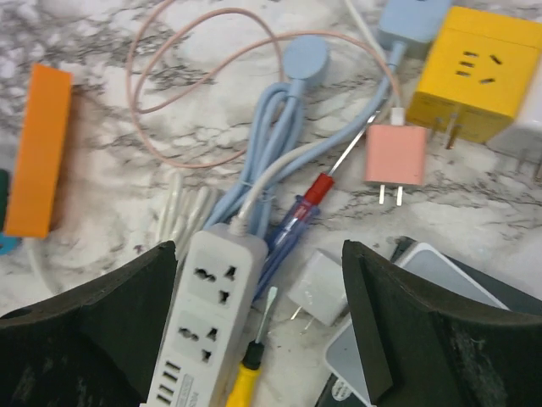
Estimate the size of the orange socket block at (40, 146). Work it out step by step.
Real span: about 15.6 cm
Opposite edges: (25, 237), (54, 69)
Span in the image = sqrt((54 - 25)^2 + (237 - 69)^2) = 170 px
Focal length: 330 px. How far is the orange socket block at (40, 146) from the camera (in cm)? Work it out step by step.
Distance from the camera = focal length * real span / span in the image = 330 * 15.6 / 170 = 30.3 cm
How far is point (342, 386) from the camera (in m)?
0.234
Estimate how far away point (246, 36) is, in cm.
30.2
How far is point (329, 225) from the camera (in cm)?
27.0
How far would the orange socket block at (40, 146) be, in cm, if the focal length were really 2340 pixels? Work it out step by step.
Distance from the camera = focal length * real span / span in the image = 2340 * 15.6 / 170 = 214.7 cm
